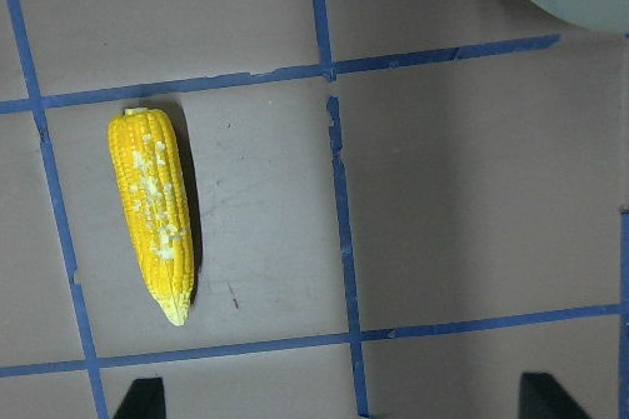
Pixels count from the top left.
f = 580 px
<question>How far does the corn @ (143, 146) lie from the point of view of this shot? Answer in centimetres. Reply in plain English.</question>
<answer>It's roughly 43.1 centimetres from the lens.</answer>
<question>How far to the left or right of where the gripper is pointing is the corn @ (143, 146)? Answer in centimetres. Reply in plain English.</question>
<answer>That's 12.5 centimetres left.</answer>
<question>In this wrist-cam shot, should you move up or down to point straight at the corn @ (143, 146)? Reply in plain English.</question>
<answer>Go up to aim at the corn @ (143, 146).</answer>
